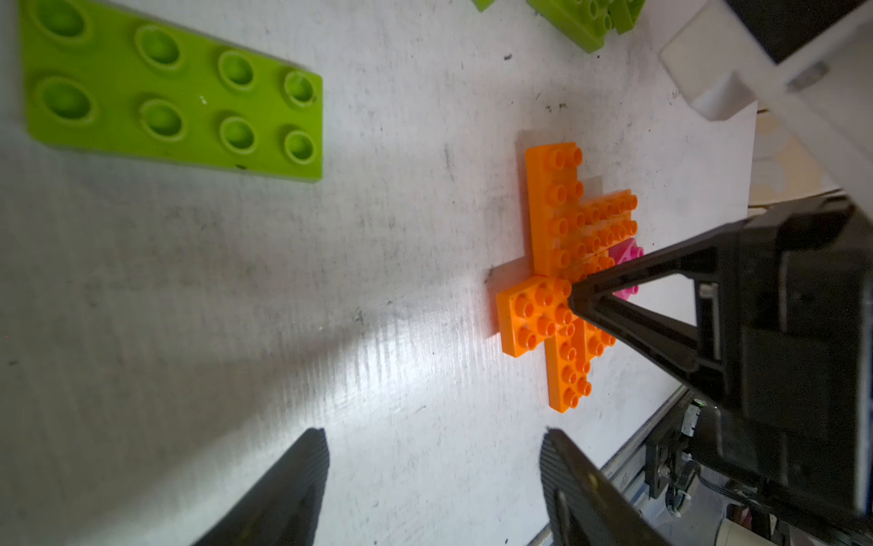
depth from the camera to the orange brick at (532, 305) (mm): 161
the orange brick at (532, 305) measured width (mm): 33
